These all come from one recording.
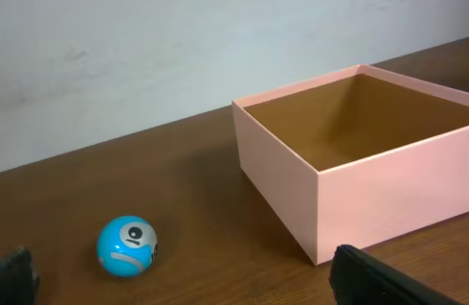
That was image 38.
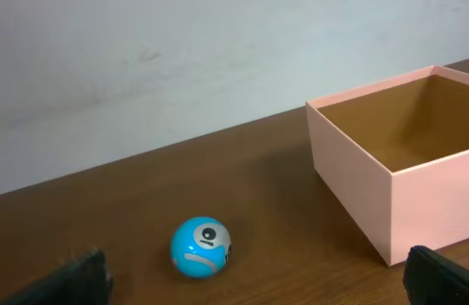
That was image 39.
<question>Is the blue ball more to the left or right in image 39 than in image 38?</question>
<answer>right</answer>
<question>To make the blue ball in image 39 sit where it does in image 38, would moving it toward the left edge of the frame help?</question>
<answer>yes</answer>
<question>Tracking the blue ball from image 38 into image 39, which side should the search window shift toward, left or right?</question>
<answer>right</answer>
